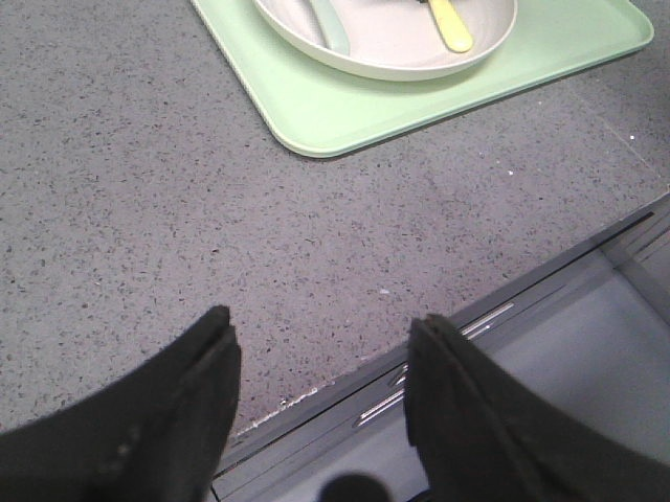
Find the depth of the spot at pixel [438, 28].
43.0cm
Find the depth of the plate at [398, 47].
41.1cm
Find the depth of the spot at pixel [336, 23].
40.3cm
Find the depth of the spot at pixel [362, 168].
34.9cm
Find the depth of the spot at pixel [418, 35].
42.3cm
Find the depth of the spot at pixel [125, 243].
29.5cm
